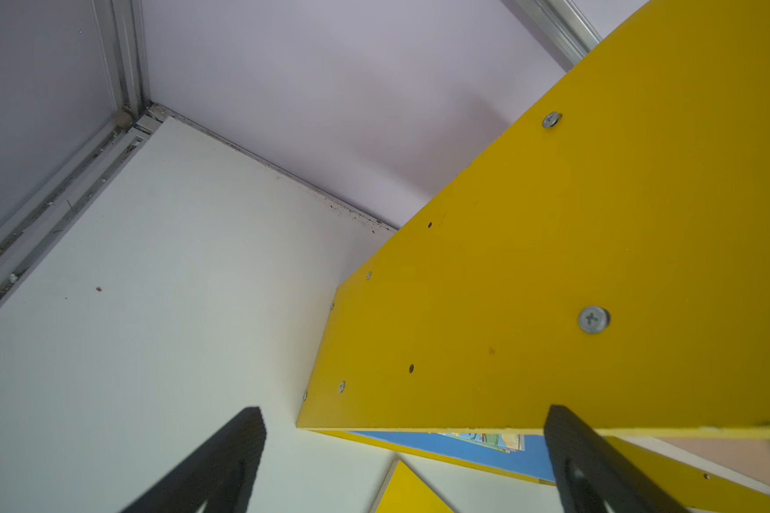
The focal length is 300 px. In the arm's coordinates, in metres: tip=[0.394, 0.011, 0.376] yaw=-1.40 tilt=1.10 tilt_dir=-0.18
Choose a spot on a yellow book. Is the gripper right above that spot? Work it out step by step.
Yellow book: pixel (408, 505)
Spot straight below the gripper: (236, 435)
Error right in the picture: about 0.244 m
Error up in the picture: about -0.083 m
Picture right, in the arm's axes = (cos(yaw), sin(yaw)) = (cos(-1.40), sin(-1.40)) = (0.170, -0.985)
Picture up, in the arm's axes = (-sin(yaw), cos(yaw)) = (0.985, 0.170)
Move = error right * picture right + error up * picture up = 0.244 * (0.170, -0.985) + (-0.083) * (0.985, 0.170) = (-0.040, -0.254) m
Target = tip + move = (0.394, 0.011) + (-0.040, -0.254) = (0.354, -0.243) m
Length of the move = sqrt((-0.040)^2 + (-0.254)^2) = 0.257 m
Lined up (within 0.02 m)? 0.257 >= 0.02, so no
